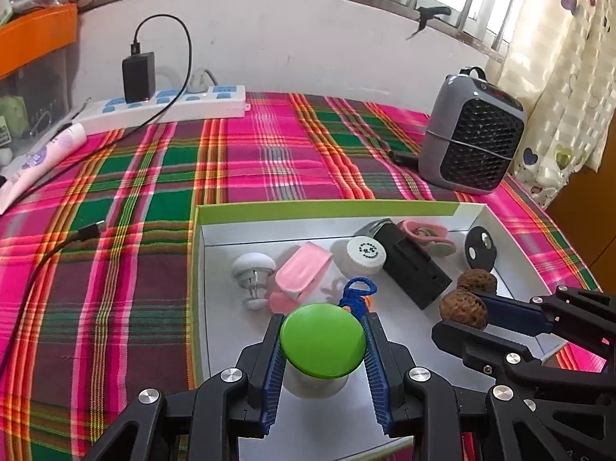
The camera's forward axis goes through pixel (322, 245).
Operator: What translation vector, in centimetres, points from the camera to the walnut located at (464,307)? Axes: x right, y down, z forward.
Robot: (7.3, 3.0, 13.1)
Operator: Can you work out the 3D position of the green lid relative to the camera? Please use x right, y down, z forward and give the numbers in centimetres.
Robot: (0.0, 3.3, 10.0)
